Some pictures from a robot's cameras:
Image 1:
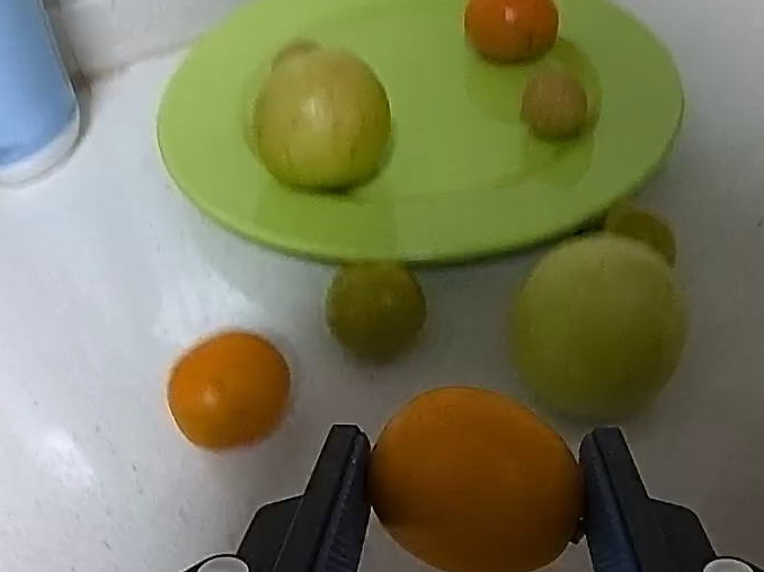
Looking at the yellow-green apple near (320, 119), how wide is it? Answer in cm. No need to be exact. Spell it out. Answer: five centimetres
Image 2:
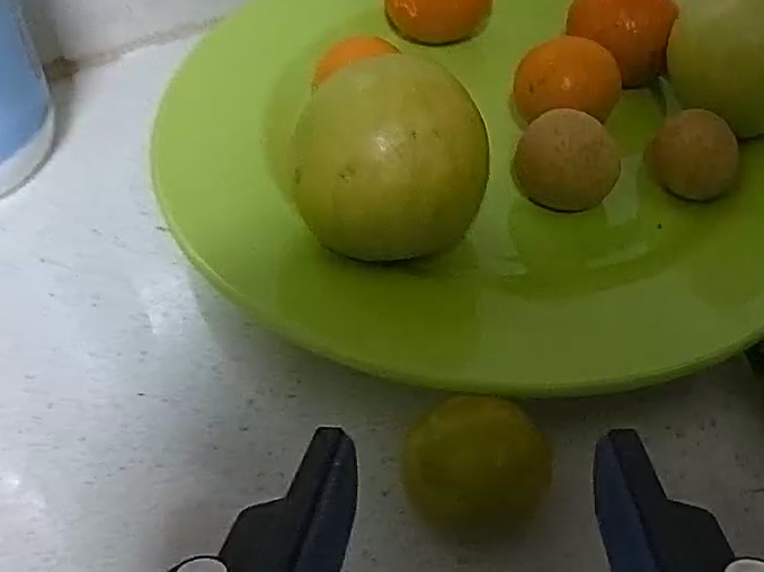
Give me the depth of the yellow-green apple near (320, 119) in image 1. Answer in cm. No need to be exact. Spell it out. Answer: twenty-two centimetres
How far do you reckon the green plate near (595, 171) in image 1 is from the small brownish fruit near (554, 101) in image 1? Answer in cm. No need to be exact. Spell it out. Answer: three centimetres
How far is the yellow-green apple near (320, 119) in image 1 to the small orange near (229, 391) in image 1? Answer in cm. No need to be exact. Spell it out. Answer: ten centimetres
